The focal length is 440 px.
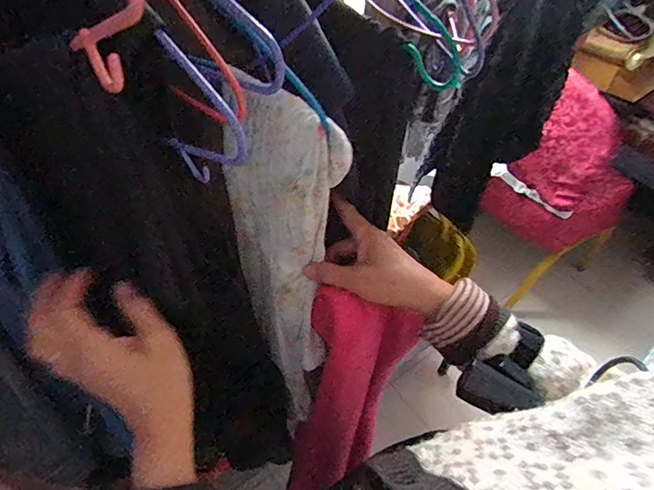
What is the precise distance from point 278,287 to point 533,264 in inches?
66.41

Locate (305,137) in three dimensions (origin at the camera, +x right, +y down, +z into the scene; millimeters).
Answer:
(-16, -78, 318)

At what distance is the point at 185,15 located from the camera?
0.277 metres

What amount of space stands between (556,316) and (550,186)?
67.8cm

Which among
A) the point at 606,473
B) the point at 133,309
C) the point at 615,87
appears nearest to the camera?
the point at 606,473

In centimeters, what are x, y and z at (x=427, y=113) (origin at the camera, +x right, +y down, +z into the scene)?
(15.0, -19.9, 66.7)

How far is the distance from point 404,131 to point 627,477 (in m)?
0.574

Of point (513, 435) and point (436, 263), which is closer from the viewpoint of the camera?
point (513, 435)

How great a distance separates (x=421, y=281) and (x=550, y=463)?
18.3 centimetres

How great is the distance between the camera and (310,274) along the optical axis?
444mm

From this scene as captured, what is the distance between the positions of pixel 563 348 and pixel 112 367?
15.14 inches

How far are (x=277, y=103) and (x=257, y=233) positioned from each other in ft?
0.464

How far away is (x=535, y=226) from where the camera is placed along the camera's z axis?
5.529ft

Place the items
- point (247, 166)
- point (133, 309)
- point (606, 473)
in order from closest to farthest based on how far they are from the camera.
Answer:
point (606, 473) → point (133, 309) → point (247, 166)

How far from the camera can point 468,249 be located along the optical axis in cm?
117.9

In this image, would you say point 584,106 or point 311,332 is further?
point 584,106

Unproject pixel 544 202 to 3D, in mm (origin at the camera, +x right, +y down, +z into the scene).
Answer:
(746, -147, 1542)

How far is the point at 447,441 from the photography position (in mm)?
335

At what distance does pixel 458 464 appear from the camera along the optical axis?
0.299m

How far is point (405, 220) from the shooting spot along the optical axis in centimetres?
110.1

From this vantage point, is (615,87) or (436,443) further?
(615,87)

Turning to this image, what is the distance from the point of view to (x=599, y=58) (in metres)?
1.606

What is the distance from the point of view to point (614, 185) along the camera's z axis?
5.792 feet
